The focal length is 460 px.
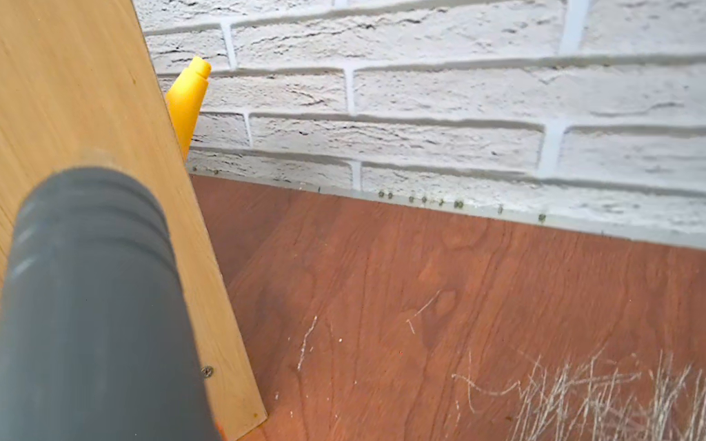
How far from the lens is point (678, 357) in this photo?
13.06 inches

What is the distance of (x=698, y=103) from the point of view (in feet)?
1.328

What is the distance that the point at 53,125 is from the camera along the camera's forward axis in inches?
6.28

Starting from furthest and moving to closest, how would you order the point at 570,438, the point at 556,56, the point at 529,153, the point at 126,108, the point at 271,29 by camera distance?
1. the point at 271,29
2. the point at 529,153
3. the point at 556,56
4. the point at 570,438
5. the point at 126,108

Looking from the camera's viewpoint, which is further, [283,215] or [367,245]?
[283,215]

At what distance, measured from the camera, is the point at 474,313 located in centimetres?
36.9

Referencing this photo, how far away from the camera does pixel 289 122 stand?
544 millimetres

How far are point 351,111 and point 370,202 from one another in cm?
8.8

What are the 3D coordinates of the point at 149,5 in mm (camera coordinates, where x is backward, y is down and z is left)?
(-534, -235, 239)

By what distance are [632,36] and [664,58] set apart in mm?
24

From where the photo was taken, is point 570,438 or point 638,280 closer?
point 570,438

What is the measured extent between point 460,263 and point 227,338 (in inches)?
8.76

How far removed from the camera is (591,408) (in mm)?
306

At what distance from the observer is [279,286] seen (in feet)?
1.349

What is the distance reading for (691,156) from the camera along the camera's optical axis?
16.61 inches

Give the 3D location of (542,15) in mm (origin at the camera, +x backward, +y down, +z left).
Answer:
(-408, -134, -128)

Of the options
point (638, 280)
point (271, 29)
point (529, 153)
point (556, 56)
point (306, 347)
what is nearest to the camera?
point (306, 347)

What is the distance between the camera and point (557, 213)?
47.9cm

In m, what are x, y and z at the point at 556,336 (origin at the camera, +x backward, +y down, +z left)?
(-0.349, 0.075, -0.129)

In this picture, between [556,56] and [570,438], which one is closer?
[570,438]

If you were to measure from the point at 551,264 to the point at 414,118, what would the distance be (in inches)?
6.84

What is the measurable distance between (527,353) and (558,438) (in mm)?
58

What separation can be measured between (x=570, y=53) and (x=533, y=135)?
63mm
